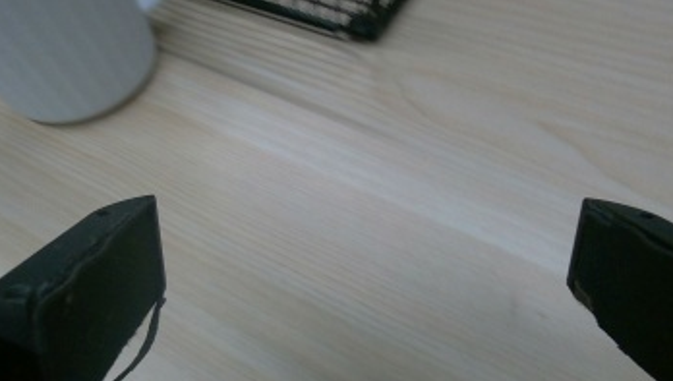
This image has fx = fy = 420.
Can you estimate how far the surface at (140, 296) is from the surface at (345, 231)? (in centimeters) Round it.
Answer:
10
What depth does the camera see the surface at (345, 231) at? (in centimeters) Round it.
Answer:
17
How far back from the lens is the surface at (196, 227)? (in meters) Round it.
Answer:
0.17
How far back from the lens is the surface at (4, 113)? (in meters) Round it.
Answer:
0.21
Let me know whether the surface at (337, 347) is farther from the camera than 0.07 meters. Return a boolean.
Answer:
true
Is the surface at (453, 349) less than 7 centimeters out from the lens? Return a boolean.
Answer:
false
